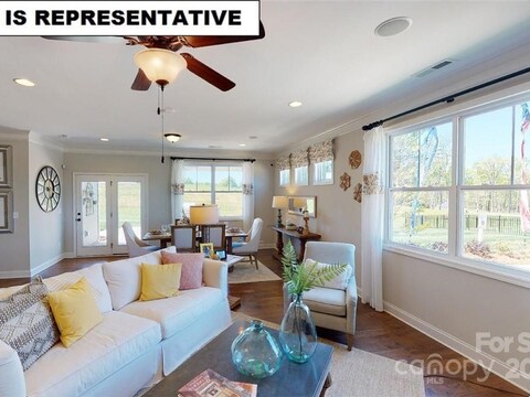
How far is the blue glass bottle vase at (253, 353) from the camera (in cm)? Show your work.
Opposite edges: (240, 332), (275, 372)
Real size ~ 29.7 cm
Apparent size = sqrt((275 - 240)**2 + (372 - 332)**2) = 53 px
Focal length ~ 280 px
Depth = focal length * real size / apparent size = 280 * 29.7 / 53 = 156.9 cm
